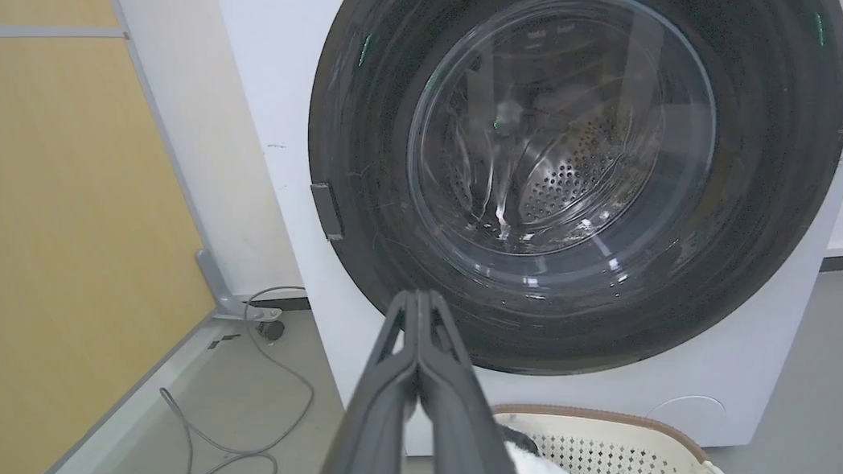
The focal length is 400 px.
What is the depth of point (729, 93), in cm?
35.4
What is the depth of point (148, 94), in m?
0.898
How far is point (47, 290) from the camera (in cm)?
68.9
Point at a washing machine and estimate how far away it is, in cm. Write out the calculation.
Pixel: (561, 158)
Opposite edges: (285, 222), (832, 222)
Apparent size = 832 − 285 = 547 px
Real size ≈ 60.5 cm
Depth = focal length × real size ÷ apparent size = 400 × 60.5 ÷ 547 = 44.2 cm
